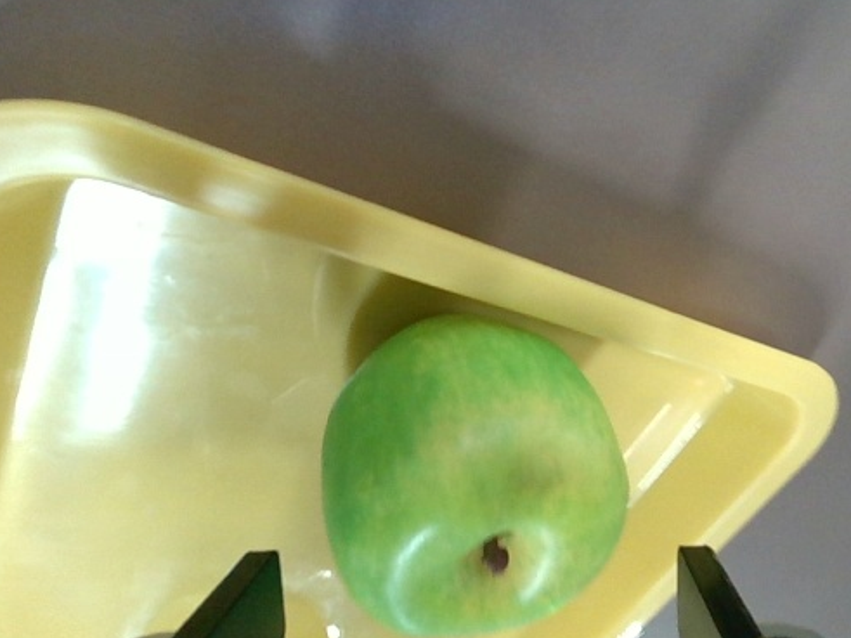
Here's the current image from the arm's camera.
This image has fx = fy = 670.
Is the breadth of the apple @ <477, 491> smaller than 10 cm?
Yes.
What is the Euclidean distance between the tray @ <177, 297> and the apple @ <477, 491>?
Approximately 9.2 cm.
